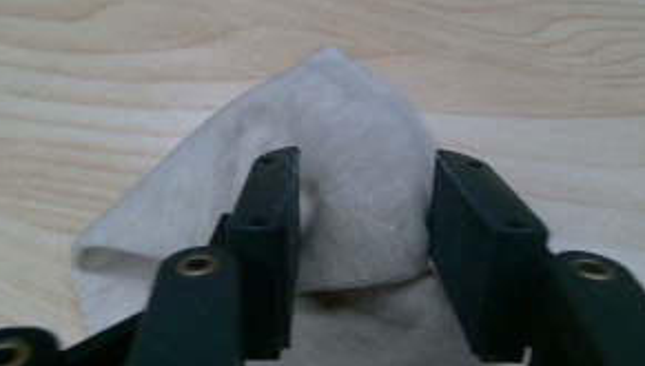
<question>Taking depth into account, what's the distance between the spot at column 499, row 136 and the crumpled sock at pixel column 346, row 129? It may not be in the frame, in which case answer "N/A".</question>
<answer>It's about 0.052 m.</answer>
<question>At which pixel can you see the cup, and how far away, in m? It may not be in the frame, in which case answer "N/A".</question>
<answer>N/A</answer>
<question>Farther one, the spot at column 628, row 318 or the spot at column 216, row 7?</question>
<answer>That's the spot at column 216, row 7.</answer>
